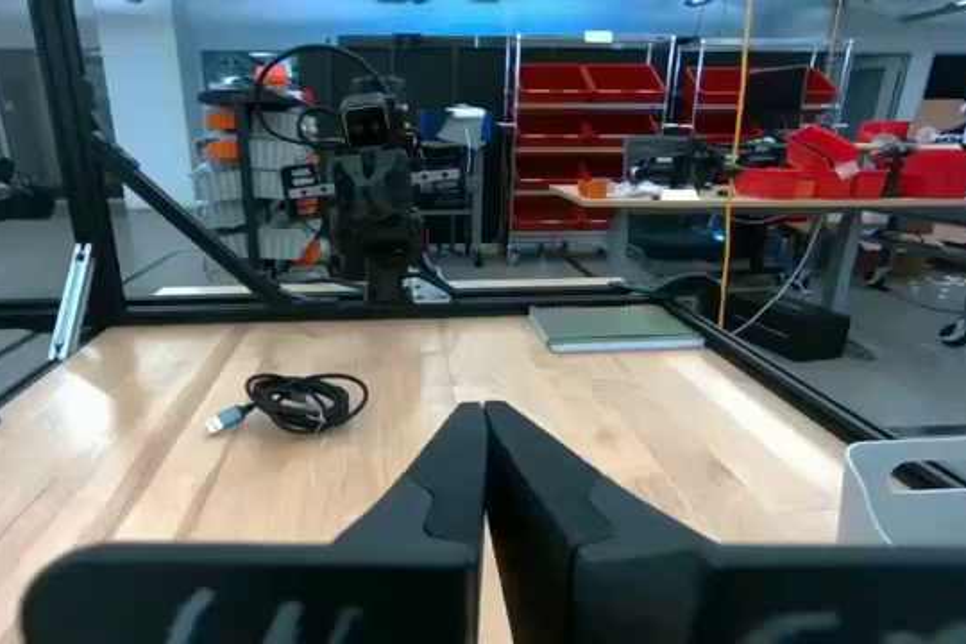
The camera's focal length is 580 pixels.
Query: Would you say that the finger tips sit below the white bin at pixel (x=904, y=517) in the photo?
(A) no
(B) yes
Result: A
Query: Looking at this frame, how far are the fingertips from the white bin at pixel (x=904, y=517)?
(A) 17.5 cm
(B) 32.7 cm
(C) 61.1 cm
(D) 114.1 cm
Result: B
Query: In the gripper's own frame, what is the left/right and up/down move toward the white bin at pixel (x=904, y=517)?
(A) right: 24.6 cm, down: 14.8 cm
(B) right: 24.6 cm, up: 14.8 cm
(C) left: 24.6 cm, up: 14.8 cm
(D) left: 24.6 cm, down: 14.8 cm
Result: A
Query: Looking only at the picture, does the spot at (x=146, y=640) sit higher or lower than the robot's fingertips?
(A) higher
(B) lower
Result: B
